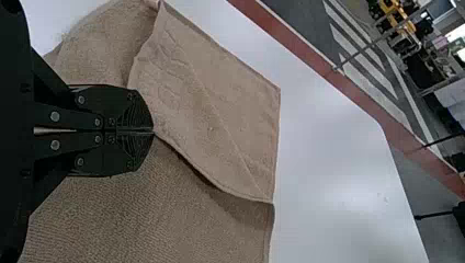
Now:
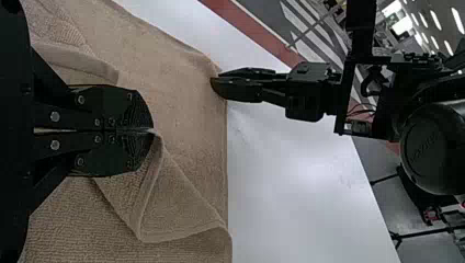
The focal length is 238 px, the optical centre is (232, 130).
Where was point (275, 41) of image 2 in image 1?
[322, 61]
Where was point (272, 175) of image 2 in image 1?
[313, 175]
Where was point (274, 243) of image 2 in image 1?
[311, 227]
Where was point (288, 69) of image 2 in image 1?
[334, 89]
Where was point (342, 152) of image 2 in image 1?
[381, 170]
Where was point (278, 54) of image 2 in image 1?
[324, 74]
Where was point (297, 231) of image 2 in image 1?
[331, 224]
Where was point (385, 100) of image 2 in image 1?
moved
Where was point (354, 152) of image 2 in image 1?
[394, 173]
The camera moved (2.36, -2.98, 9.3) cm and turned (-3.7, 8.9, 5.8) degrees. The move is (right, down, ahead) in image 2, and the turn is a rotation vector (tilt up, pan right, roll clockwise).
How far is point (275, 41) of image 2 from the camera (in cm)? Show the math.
Match in image 1: (322, 61)
Lens distortion: small
With the camera's turn undone = (322, 61) rotated by (3.7, -8.9, -5.8) degrees = (275, 41)
Shift in x = 275 - 275 = 0 px, too small to triangulate
Depth ~ 323.0 cm
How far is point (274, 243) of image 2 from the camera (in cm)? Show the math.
Match in image 1: (311, 227)
Lens distortion: small
With the camera's turn undone = (311, 227) rotated by (3.7, -8.9, -5.8) degrees = (278, 200)
Shift in y = 200 - 243 = -43 px
Pixels from centre = 200 - 130 = 70 px
Depth = (focal length * move down - pixels from centre * move ahead) / shift = (238 * (-2.98) - 70 * 9.3) / (-43) = (-709.24 - 651) / (-43) = -1360.24 / (-43) = 31.6 cm
